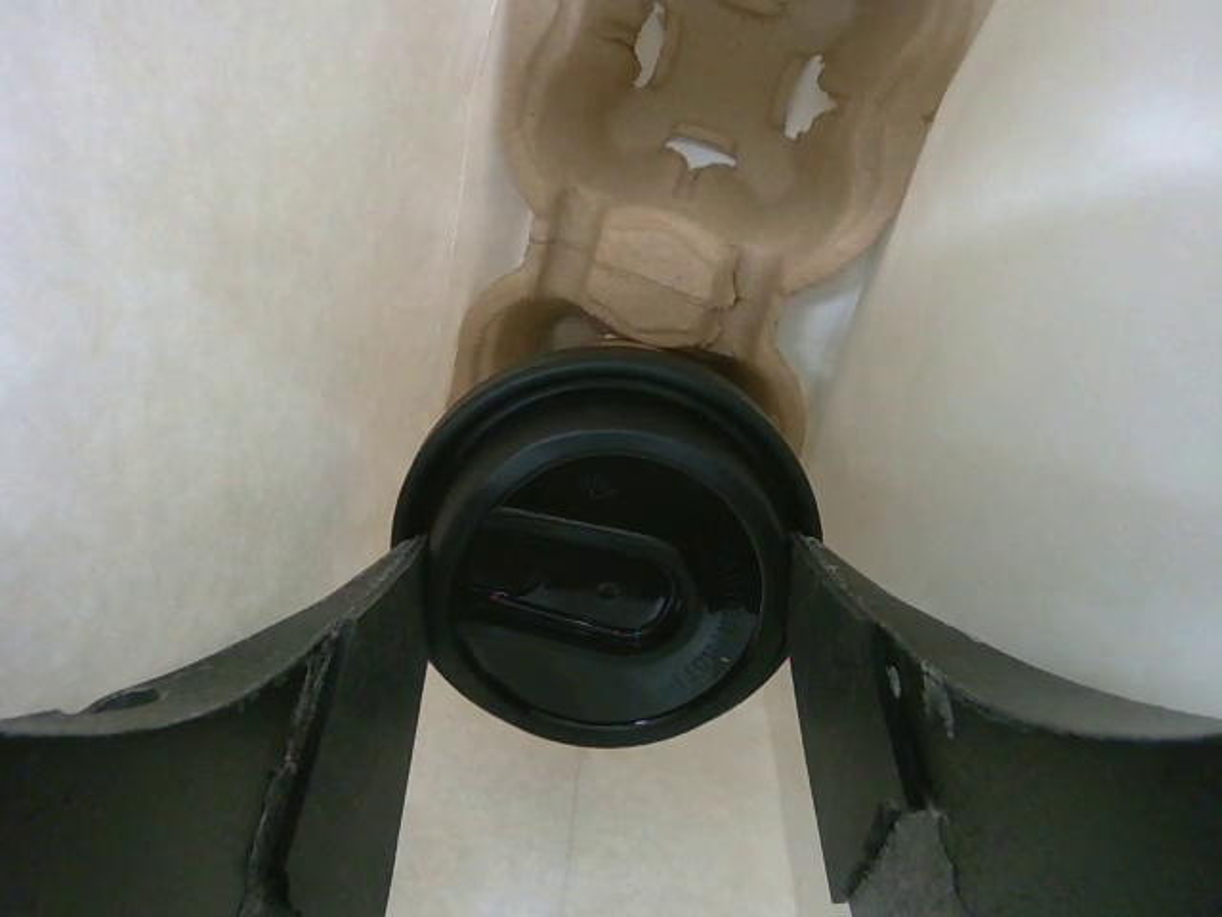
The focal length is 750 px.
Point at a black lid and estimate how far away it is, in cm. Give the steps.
Pixel: (608, 505)
Endpoints: (551, 358), (673, 732)
Size in the image = √((673 - 551)² + (732 - 358)²) = 393 px
Physical size ≈ 7.9 cm
Depth = focal length · physical size / size in the image = 750 · 7.9 / 393 = 15.1 cm
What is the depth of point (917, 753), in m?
0.080
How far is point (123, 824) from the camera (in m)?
0.054
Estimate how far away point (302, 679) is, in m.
0.083
